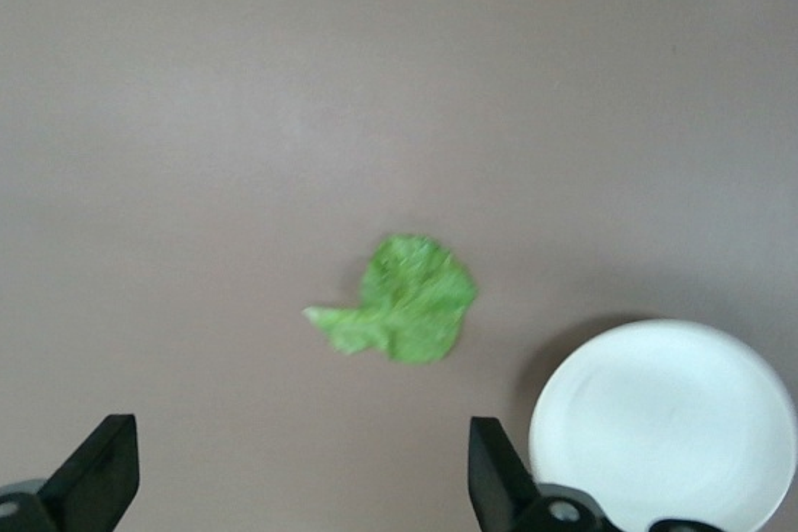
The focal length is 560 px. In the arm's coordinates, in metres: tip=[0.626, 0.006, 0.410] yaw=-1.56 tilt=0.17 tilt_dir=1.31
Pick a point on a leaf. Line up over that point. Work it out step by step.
Leaf: pixel (415, 289)
Spot straight below the gripper: (397, 281)
Error right in the image ≈ 0.018 m
Error up in the image ≈ -0.008 m
Image right, in the arm's axes = (cos(yaw), sin(yaw)) = (cos(-1.56), sin(-1.56)) = (0.011, -1.000)
Image up, in the arm's axes = (-sin(yaw), cos(yaw)) = (1.000, 0.011)
Move = error right · image right + error up · image up = 0.018 · (0.011, -1.000) + (-0.008) · (1.000, 0.011) = (-0.008, -0.018) m
Target = tip + move = (0.626, 0.006) + (-0.008, -0.018) = (0.618, -0.012) m
Distance to move = √((-0.008)² + (-0.018)²) = 0.01970 m
Lined up before the move (within 0.02 m)? 0.01970 < 0.02, so yes
